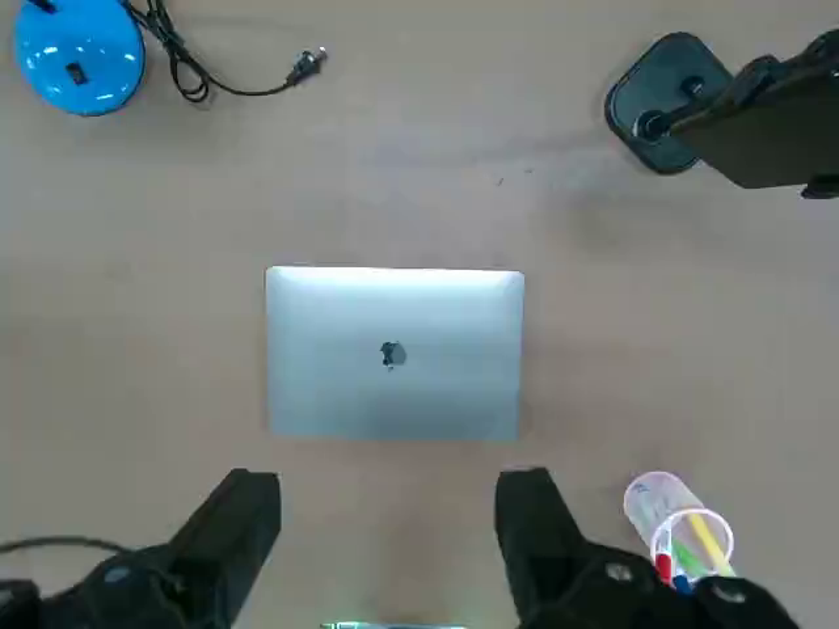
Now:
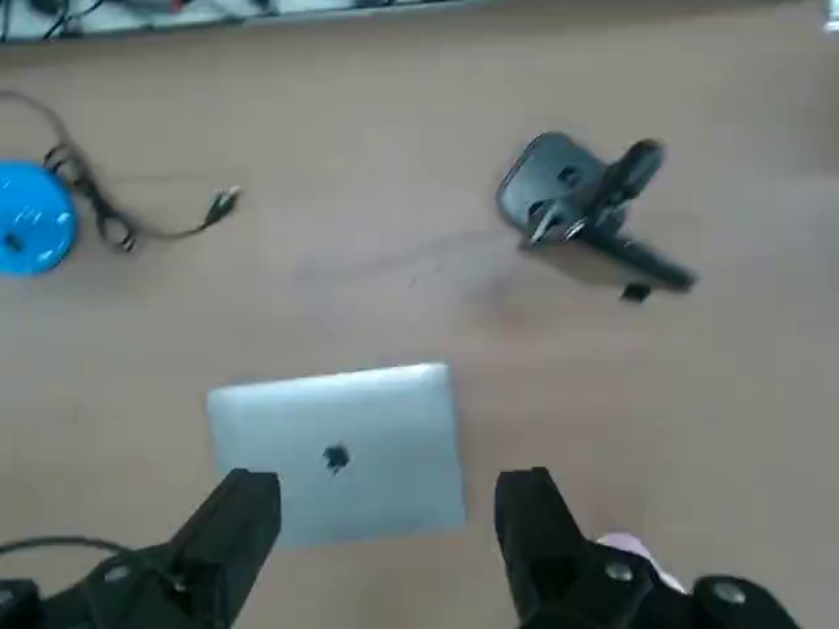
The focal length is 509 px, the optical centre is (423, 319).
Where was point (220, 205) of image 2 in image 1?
[304, 65]
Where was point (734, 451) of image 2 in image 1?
[801, 409]
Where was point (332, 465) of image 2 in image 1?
[388, 362]
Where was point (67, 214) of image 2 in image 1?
[135, 52]
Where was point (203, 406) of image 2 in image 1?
[260, 284]
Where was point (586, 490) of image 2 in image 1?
[641, 426]
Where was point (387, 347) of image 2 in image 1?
[462, 248]
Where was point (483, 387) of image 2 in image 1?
[555, 304]
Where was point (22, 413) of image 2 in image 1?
[71, 263]
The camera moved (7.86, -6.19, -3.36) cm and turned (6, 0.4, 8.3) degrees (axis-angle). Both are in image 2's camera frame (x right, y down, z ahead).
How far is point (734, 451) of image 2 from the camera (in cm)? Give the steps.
In image 1: (801, 409)
Lens distortion: small
With the camera's turn undone = (801, 409) rotated by (-6, -0.4, -8.3) degrees = (815, 408)
Shift in x = 815 - 734 = 81 px
Pixels from centre = 815 - 423 = 392 px
Depth = (focal length · move right - pixels from centre · move ahead) / shift = (509 · 7.86 - 392 · (-3.36)) / 81 = (4000.74 - (-1317.12)) / 81 = 5317.86 / 81 = 65.7 cm
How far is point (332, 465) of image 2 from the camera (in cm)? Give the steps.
In image 1: (388, 362)
Lens distortion: small
With the camera's turn undone = (388, 362) rotated by (-6, -0.4, -8.3) degrees = (394, 421)
Shift in x = 394 - 332 = 62 px
Pixels from centre = 394 - 423 = -29 px
Depth = (focal length · move right - pixels from centre · move ahead) / shift = (509 · 7.86 - (-29) · (-3.36)) / 62 = (4000.74 - 97.44) / 62 = 3903.3 / 62 = 63.0 cm
